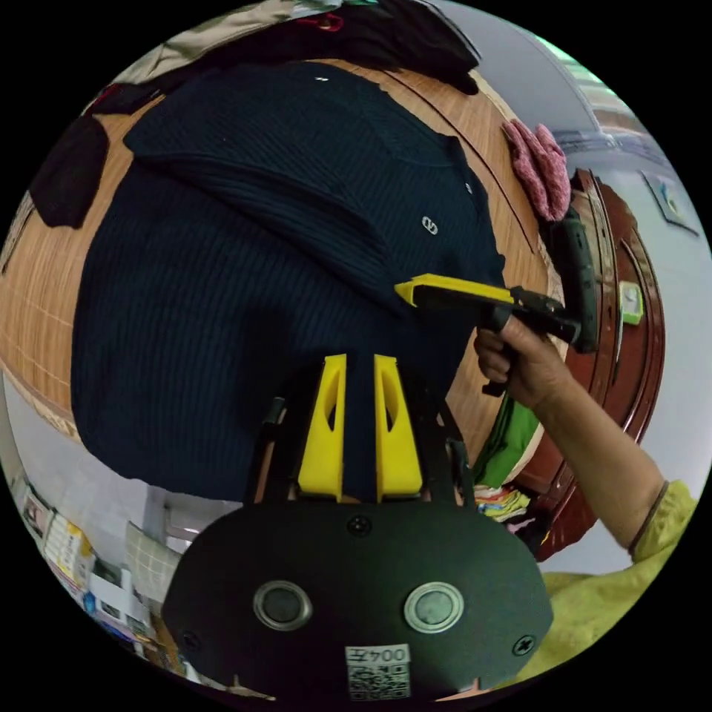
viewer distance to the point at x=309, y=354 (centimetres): 23.6
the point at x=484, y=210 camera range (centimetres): 33.0
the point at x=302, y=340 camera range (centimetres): 22.9
